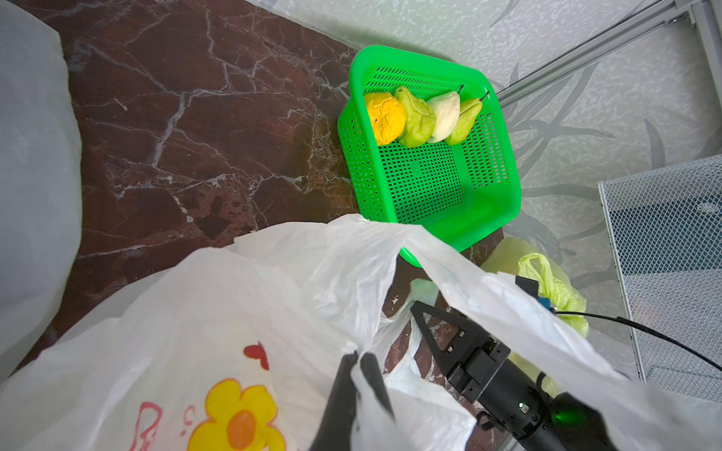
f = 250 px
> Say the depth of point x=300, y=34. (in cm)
Around 36 cm
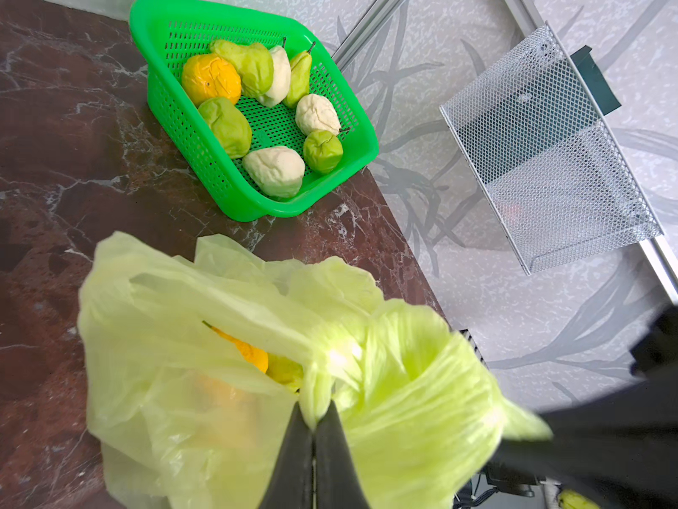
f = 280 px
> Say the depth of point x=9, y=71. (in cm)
Around 25 cm
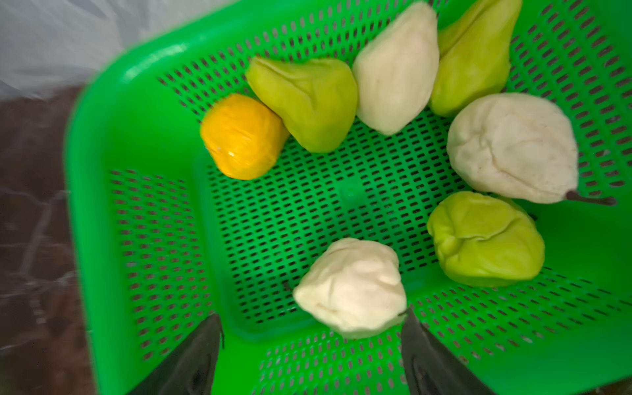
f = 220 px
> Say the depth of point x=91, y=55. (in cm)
Around 28 cm
